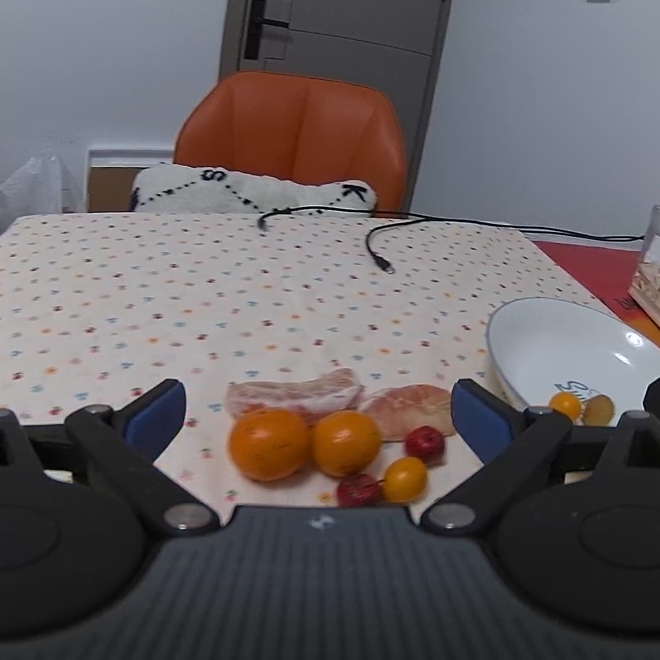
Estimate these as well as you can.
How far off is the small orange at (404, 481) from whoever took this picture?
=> Roughly 217 mm
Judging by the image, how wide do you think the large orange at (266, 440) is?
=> Roughly 42 mm
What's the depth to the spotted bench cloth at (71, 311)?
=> Roughly 326 mm
